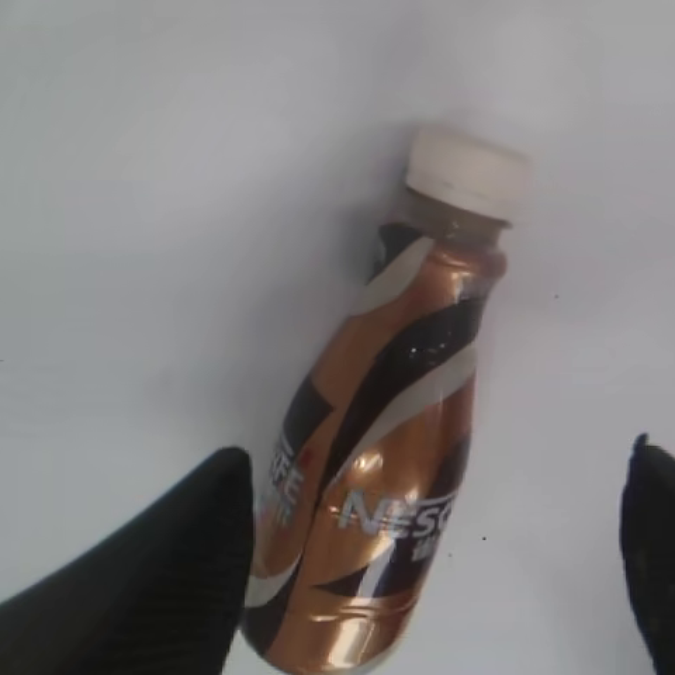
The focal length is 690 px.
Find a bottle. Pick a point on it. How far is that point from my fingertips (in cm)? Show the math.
Where the fingertips would meet: pixel (438, 496), depth: about 12.0 cm
Bottle: pixel (383, 480), depth: about 18.7 cm
Forward = object depth - fingertip depth = 18.7 - 12.0 = 6.7 cm
Right of the fingertips: about -1.4 cm
Down from the fingertips: about 1.3 cm
Straight-line distance = sqrt(forward^2 + right^2 + down^2) = sqrt(6.7^2 + (-1.4)^2 + 1.3^2) = 7.0 cm
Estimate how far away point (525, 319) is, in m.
0.23
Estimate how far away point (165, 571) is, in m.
0.08
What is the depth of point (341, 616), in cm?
19.8
